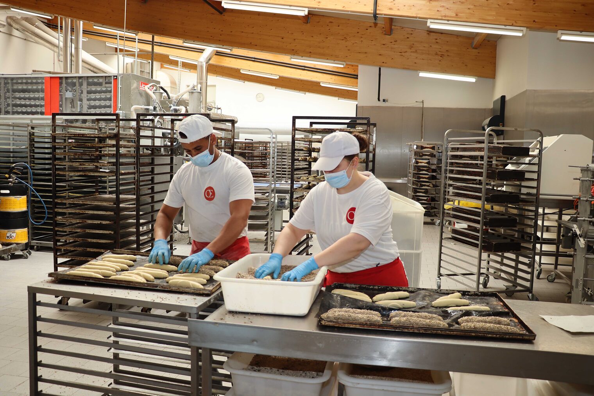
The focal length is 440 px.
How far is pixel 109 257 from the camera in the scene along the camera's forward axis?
2492 millimetres

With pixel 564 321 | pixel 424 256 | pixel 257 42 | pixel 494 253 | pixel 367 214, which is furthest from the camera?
pixel 257 42

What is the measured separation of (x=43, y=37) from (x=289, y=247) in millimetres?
10277

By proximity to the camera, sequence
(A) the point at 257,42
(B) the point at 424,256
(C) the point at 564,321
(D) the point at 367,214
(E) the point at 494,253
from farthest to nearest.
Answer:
(A) the point at 257,42, (B) the point at 424,256, (E) the point at 494,253, (D) the point at 367,214, (C) the point at 564,321

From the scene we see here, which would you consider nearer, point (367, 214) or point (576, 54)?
point (367, 214)

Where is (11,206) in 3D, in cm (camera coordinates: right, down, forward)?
(-383, 12, 597)

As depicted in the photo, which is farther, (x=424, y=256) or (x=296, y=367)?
(x=424, y=256)

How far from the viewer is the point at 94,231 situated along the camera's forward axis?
4148mm

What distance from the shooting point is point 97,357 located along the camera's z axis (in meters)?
2.28

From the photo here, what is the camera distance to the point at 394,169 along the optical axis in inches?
452

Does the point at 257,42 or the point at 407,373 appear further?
the point at 257,42

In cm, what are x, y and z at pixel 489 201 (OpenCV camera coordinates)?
(208, 4, 482)

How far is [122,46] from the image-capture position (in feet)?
39.3

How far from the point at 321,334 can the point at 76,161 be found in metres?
4.00

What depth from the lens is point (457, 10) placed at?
20.8 ft

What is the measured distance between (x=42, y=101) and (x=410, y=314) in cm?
762

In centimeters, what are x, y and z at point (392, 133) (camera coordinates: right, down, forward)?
(244, -166, 1140)

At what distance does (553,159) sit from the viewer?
16.8ft

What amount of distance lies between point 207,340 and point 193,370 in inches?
9.4

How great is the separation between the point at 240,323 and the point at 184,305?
1.07 feet

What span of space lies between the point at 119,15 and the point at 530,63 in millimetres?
7162

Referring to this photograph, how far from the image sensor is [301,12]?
648cm

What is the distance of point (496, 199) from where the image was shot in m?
4.77
